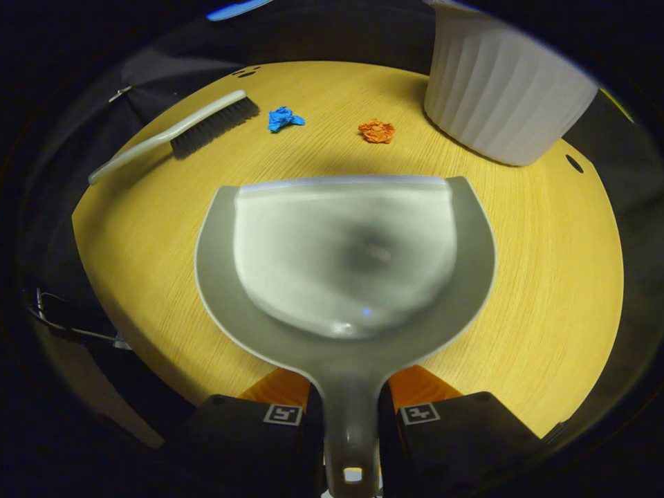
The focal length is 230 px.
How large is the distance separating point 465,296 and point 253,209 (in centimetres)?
17.8

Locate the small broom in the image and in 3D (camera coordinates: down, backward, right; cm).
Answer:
[180,135], at (-17.5, -21.0, -21.0)

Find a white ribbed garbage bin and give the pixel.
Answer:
[505,97]

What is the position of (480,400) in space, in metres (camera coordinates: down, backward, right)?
(0.071, -0.054, 0.060)

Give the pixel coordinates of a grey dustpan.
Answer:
(346, 256)

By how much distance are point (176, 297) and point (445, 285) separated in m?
0.241

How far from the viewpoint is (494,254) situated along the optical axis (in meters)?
0.111

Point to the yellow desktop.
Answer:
(540,277)

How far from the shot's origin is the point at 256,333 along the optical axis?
12.7 centimetres

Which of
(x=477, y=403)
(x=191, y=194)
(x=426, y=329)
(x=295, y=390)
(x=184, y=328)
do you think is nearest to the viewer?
(x=477, y=403)

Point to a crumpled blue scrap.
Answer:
[282, 119]

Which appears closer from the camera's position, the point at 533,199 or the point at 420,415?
the point at 420,415

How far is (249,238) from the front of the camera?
17.3 cm

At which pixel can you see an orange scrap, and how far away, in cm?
(376,130), 20.4 cm

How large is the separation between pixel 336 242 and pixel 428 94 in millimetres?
247

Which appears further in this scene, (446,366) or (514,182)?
(514,182)

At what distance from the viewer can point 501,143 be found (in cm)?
16.1

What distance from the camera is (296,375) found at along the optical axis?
0.104 m

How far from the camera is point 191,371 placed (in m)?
0.147

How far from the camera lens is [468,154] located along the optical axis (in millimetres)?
204

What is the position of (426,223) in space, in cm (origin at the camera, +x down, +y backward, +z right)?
(-2.3, -16.0, 7.3)

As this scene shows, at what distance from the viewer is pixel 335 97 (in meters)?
0.258

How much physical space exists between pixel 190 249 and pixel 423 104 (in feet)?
1.221
